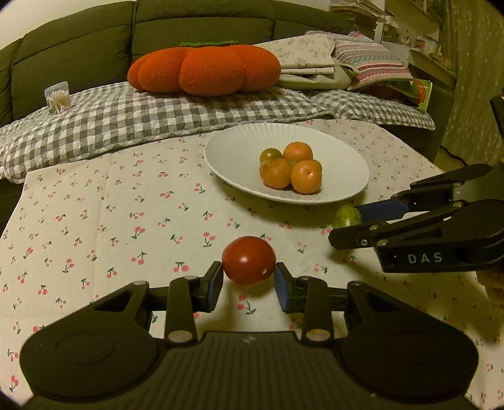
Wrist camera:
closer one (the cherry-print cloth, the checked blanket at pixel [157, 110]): the cherry-print cloth
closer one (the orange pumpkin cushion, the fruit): the fruit
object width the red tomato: 0.034 m
